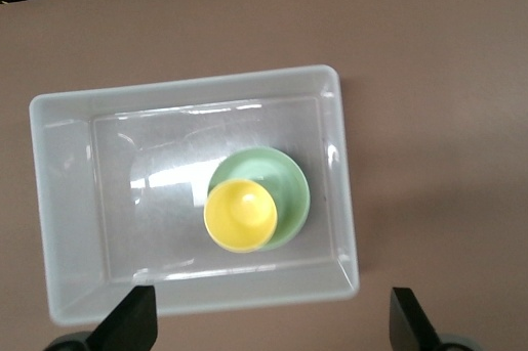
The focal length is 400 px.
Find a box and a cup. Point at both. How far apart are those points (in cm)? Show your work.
Box: pixel (42, 209), depth ≈ 42.5 cm
Cup: pixel (241, 215), depth ≈ 43.1 cm
Offset in the image plane ≈ 21.4 cm
Depth offset = 43.1 − 42.5 = 0.6 cm
Straight-line distance = √(offset in the image plane² + depth offset²) = √(21.4² + 0.6²) = 21.4 cm
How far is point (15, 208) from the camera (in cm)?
50.7
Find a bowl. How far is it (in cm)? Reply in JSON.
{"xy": [286, 180], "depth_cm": 47.4}
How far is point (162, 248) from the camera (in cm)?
51.1
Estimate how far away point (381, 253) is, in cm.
51.2
